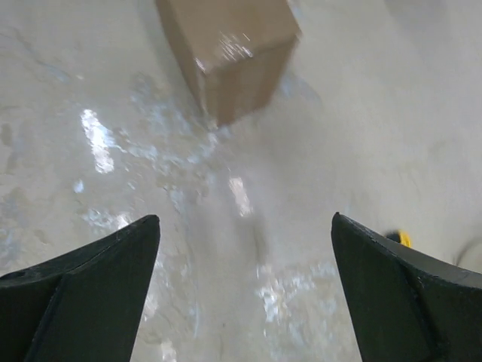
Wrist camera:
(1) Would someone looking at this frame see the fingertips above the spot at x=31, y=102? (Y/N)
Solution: N.
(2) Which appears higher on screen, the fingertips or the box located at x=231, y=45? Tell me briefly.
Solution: In the photo, the box located at x=231, y=45 appears higher than the fingertips.
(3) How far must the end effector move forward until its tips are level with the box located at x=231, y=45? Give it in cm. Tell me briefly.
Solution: The axial distance from the jaws to the box located at x=231, y=45 is 7.6 centimetres.
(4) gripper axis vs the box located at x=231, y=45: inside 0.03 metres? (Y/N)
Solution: N
